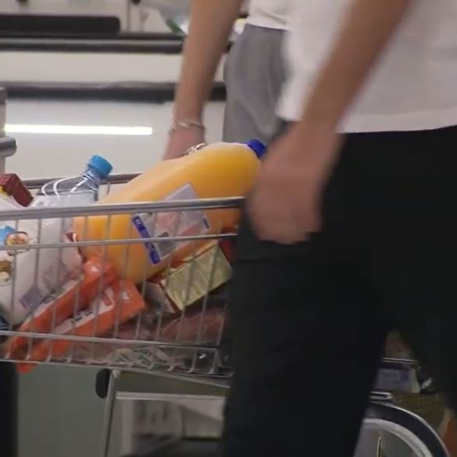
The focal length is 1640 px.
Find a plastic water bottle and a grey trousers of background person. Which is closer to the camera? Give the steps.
Plastic water bottle: pixel (75, 186), depth: about 263.2 cm
Grey trousers of background person: pixel (253, 85), depth: about 305.2 cm
Comparison: 263.2 < 305.2
Closer to the camera: plastic water bottle
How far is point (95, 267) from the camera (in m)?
2.360
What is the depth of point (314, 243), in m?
2.053
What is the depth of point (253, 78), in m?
3.057
